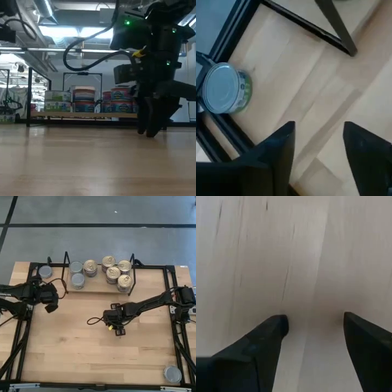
Prompt: Sideways distance, fingertips to the silver-lidded tin @ column 224, row 89? Give it in cm.
Response: left: 12.9 cm

Prompt: What advance is still needed to bring the fingertips level with the silver-lidded tin @ column 224, row 89? Give it in cm.
Response: approximately 17.0 cm

